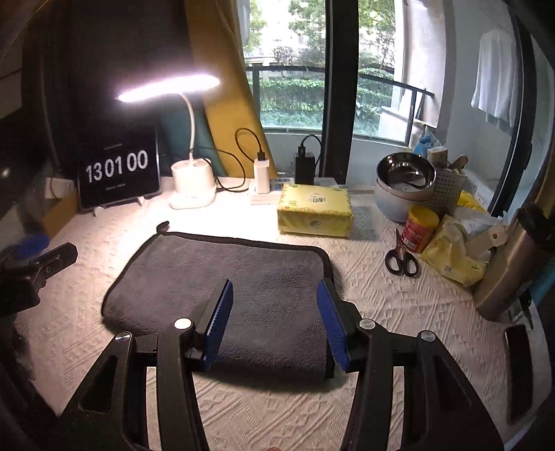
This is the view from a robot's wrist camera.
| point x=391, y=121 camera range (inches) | 74.8 |
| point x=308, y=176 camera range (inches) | 16.0 |
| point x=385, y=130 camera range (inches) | 79.3 |
